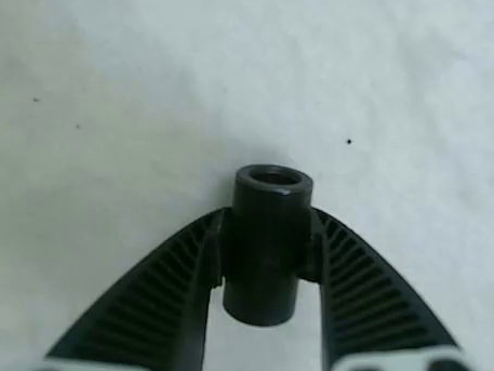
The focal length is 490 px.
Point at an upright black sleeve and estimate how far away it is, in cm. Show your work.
Location: (271, 240)
Edges: (262, 326), (280, 166)
Apparent size = √((280 - 262)² + (326 - 166)²) = 161 px
Real size ≈ 3.8 cm
Distance = focal length · real size / apparent size = 490 · 3.8 / 161 = 11.6 cm
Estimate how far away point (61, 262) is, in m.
0.125
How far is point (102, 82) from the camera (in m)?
0.113
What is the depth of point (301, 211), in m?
0.110
